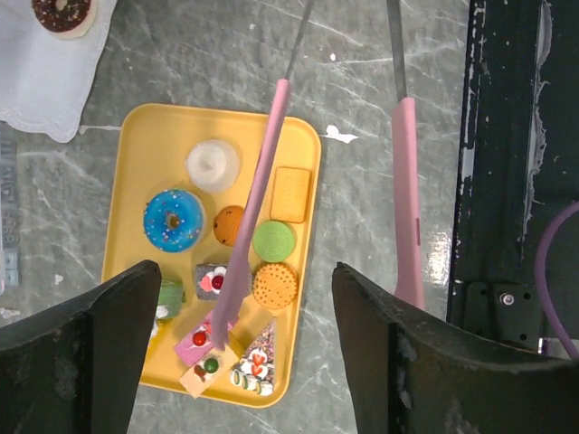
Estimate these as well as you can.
**Question:** Drag the blue donut seen at (175, 212) horizontally toward the nearest side edge of the frame. Which of its sides is at the front, right or left?
**Answer:** left

**Question:** Someone meant to say 'the right one' of the chocolate donut seen at (54, 20) and the white round pastry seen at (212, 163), as the camera sees them, but said 'the left one' by mistake. Which did they intend, the white round pastry or the chocolate donut seen at (54, 20)?
**Answer:** the white round pastry

**Question:** Suppose the gripper picks items starting from the bottom of the frame and working up. Which of the chocolate donut seen at (54, 20) or the blue donut seen at (175, 212) does it pick first?
**Answer:** the blue donut

**Question:** Suppose someone nudged the white round pastry closer to the gripper. In the camera's view, would it shift right or left?
**Answer:** right

**Question:** A curtain is raised over the photo from its bottom edge. Which of the chocolate donut seen at (54, 20) or the white round pastry gets covered first?
**Answer:** the white round pastry

**Question:** If the photo is flipped horizontally, on which side of the blue donut seen at (175, 212) would the chocolate donut seen at (54, 20) appear: right or left?
**Answer:** right

